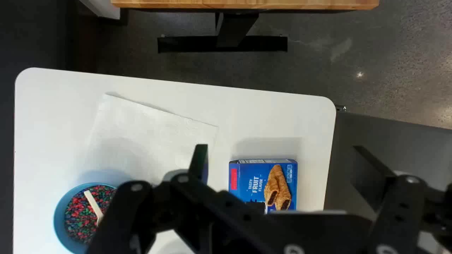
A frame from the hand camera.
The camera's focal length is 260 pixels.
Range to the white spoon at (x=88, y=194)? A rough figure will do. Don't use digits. fifty-eight centimetres
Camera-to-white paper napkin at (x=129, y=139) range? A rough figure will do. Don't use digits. sixty-two centimetres
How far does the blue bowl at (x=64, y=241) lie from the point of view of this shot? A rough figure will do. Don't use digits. fifty-seven centimetres
